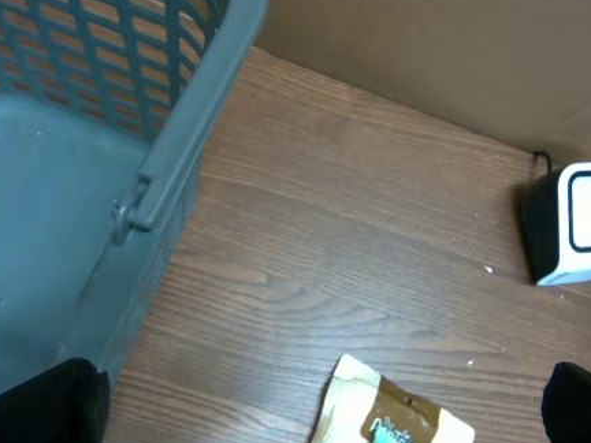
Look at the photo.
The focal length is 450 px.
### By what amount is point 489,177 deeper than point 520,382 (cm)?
The additional distance from the camera to point 489,177, beyond point 520,382, is 7 cm.

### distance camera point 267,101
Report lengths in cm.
The range from the camera to point 267,101 is 52 cm.

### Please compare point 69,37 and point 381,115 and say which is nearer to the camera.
Of point 69,37 and point 381,115, nearest the camera position is point 69,37.

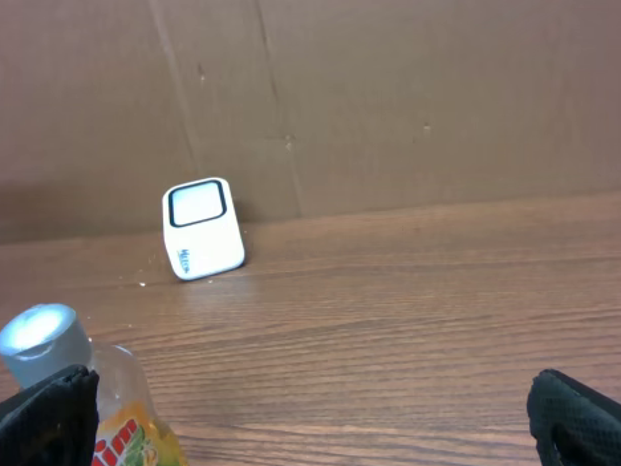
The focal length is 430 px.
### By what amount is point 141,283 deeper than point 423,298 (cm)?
The additional distance from the camera to point 141,283, beyond point 423,298, is 13 cm.

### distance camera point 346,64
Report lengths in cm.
The range from the camera to point 346,64 is 56 cm.

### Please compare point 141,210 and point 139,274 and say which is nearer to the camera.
Of point 141,210 and point 139,274, nearest the camera position is point 139,274.

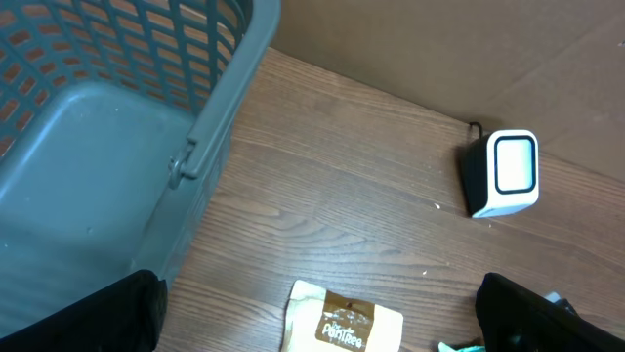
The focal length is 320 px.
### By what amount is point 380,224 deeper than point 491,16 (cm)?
The additional distance from the camera to point 380,224, beyond point 491,16, is 10 cm.

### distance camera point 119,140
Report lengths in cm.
The range from the camera to point 119,140 is 42 cm.

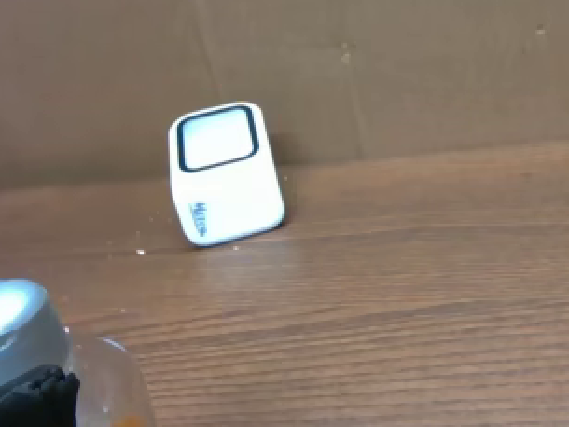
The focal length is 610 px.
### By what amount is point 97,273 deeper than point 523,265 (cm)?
The additional distance from the camera to point 97,273, beyond point 523,265, is 15 cm.

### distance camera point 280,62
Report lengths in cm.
The range from the camera to point 280,62 is 64 cm.

